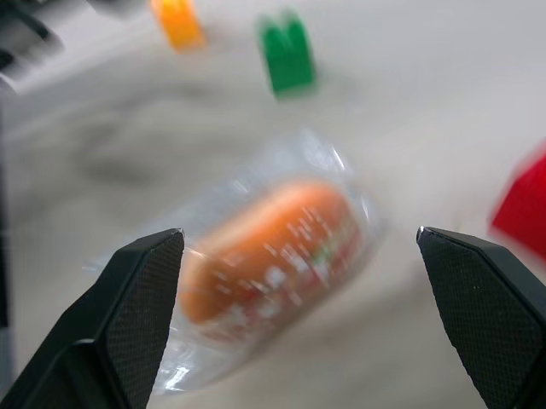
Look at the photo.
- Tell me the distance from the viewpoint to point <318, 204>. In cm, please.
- About 12.7 centimetres
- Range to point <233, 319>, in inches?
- About 4.5 inches
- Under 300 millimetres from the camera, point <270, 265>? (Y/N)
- Y
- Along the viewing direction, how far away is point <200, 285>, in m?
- About 0.112 metres
